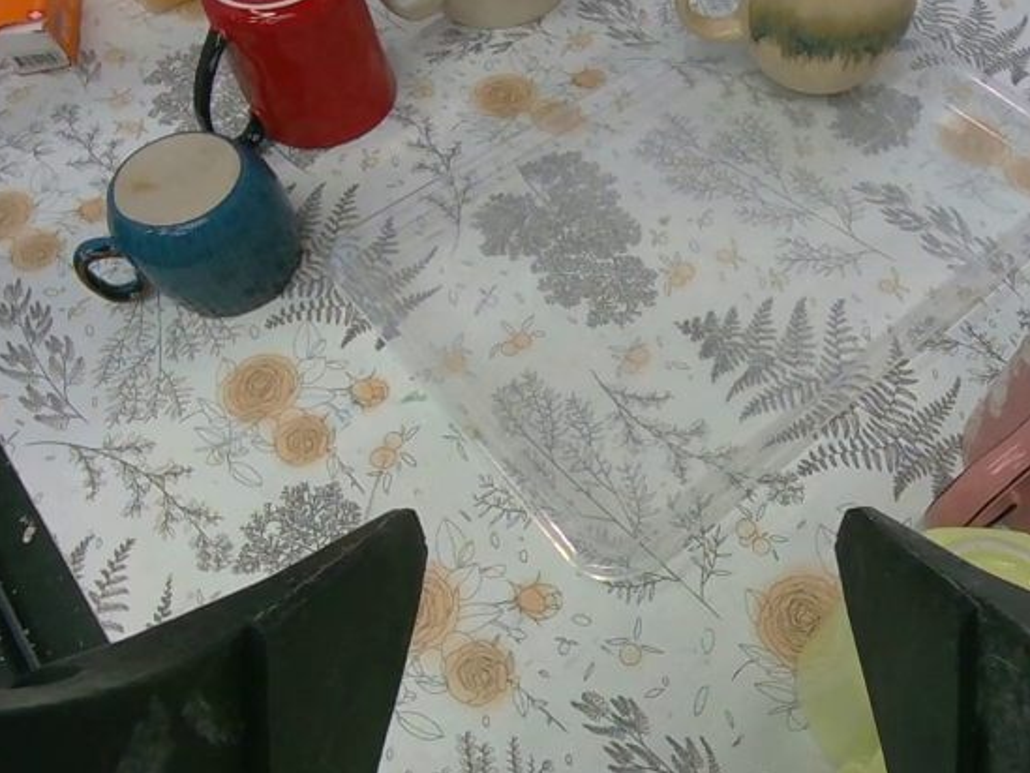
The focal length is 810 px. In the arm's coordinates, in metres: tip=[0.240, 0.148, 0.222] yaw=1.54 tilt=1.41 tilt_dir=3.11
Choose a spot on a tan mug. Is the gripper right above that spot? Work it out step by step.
Tan mug: at (822, 17)
Where the gripper would land: (637, 735)
Offset right in the image ~ 0.100 m
Offset up in the image ~ 0.351 m
Image right, in the arm's axes = (cos(yaw), sin(yaw)) = (cos(1.54), sin(1.54)) = (0.031, 1.000)
Image up, in the arm's axes = (-sin(yaw), cos(yaw)) = (-1.000, 0.031)
Move = offset right * image right + offset up * image up = 0.100 * (0.031, 1.000) + 0.351 * (-1.000, 0.031) = (-0.348, 0.111) m
Goal = tip + move = (0.240, 0.148) + (-0.348, 0.111) = (-0.108, 0.259) m
Distance to move = sqrt((-0.348)**2 + 0.111**2) = 0.365 m
Lined up (within 0.02 m)? 0.365 >= 0.02, so no
